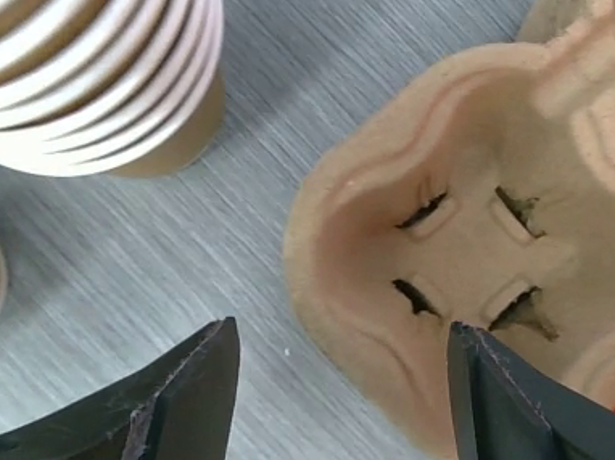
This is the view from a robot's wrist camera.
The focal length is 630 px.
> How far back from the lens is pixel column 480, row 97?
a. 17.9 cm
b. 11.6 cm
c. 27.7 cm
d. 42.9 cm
a. 17.9 cm
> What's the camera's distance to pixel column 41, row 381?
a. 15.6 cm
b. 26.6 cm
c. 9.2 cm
b. 26.6 cm
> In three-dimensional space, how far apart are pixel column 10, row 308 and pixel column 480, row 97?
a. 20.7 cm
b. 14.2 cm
a. 20.7 cm
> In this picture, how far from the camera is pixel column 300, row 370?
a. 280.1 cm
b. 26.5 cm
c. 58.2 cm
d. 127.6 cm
b. 26.5 cm
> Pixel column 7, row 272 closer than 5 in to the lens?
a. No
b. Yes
a. No
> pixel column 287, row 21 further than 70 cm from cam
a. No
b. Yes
a. No
